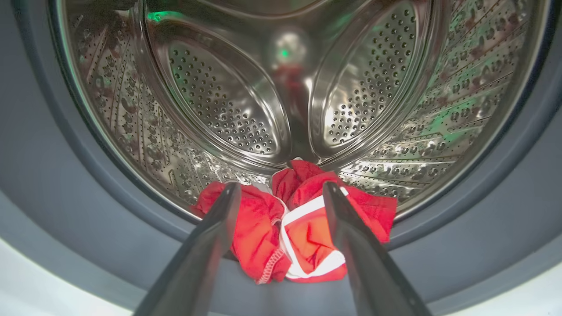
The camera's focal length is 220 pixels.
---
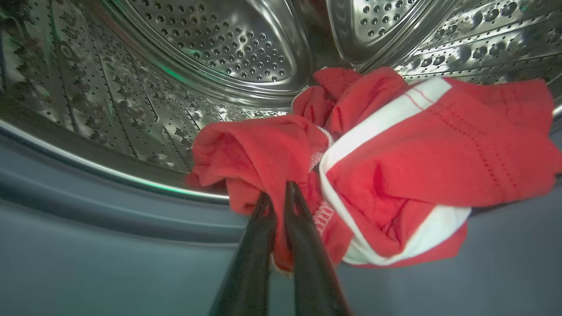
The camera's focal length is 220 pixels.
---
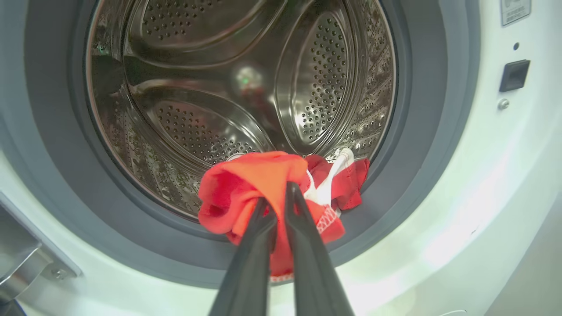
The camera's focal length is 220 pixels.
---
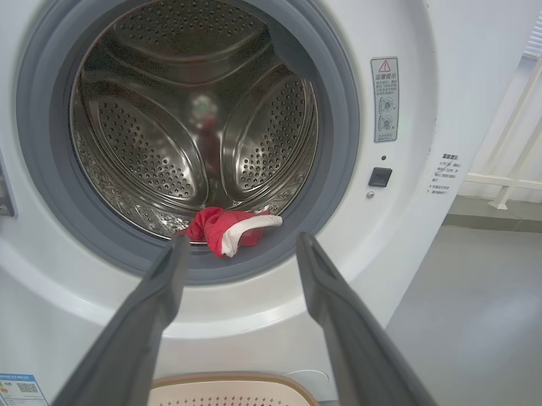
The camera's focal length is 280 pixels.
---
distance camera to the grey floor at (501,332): 805 millimeters
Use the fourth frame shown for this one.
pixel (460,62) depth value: 268 millimeters
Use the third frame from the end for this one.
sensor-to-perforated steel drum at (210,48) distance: 315 millimeters
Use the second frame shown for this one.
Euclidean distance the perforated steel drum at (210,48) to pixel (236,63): 42 millimeters
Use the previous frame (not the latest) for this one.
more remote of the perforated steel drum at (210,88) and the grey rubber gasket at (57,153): the perforated steel drum
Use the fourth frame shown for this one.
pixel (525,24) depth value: 264 millimeters
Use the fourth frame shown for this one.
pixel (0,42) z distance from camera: 197 millimeters
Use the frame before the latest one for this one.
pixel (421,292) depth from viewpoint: 264 millimeters
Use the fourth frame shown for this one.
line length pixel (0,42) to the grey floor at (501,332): 1178 millimeters
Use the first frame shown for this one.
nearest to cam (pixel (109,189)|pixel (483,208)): pixel (483,208)
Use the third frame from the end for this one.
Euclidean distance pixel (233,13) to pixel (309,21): 107 millimeters
